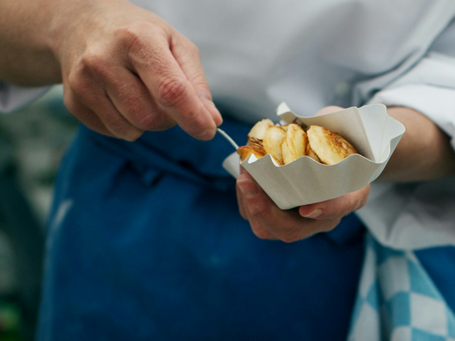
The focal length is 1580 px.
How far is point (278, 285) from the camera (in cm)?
121.5
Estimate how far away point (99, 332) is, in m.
1.240
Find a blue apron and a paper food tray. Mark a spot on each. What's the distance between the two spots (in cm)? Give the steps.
Blue apron: pixel (200, 268), depth ≈ 120.8 cm
Paper food tray: pixel (327, 176), depth ≈ 96.8 cm
Offset in the image plane ≈ 11.8 cm
Depth offset = 120.8 - 96.8 = 24.0 cm
Total distance = sqrt(offset in the image plane^2 + depth offset^2) = sqrt(11.8^2 + 24.0^2) = 26.7 cm
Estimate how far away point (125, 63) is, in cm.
98.5
